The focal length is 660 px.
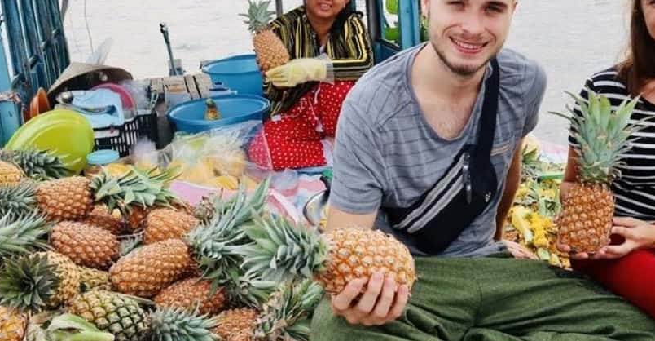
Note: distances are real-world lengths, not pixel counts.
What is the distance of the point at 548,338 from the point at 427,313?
1.56 ft

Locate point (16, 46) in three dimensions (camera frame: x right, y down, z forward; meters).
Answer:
(-2.82, -1.13, 6.13)

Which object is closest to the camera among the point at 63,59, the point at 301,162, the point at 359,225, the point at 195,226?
the point at 359,225

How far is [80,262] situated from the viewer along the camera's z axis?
9.17 ft

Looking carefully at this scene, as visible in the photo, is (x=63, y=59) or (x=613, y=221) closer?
(x=613, y=221)

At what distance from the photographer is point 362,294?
6.54 feet

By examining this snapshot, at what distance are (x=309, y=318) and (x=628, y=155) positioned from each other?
1.47m

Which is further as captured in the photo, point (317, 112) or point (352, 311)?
point (317, 112)

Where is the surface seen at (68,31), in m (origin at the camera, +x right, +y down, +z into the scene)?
(-10.61, -5.72, 27.63)

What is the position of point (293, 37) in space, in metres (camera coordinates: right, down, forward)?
(-0.28, -1.10, 5.50)

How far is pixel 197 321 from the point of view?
2511 mm

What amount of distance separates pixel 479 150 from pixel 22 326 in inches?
67.1

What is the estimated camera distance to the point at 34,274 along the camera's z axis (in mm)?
2349

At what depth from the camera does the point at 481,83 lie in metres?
2.59

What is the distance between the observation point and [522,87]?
268 cm

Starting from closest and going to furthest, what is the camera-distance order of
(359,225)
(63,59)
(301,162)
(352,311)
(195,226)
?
(352,311) < (359,225) < (195,226) < (301,162) < (63,59)

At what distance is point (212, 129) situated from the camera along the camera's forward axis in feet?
17.6

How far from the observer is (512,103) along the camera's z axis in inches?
105

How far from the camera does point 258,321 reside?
2480 mm

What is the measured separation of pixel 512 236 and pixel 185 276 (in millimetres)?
2363

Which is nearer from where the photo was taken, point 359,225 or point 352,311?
point 352,311

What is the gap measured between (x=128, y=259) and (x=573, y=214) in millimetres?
1792

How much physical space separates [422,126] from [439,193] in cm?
28
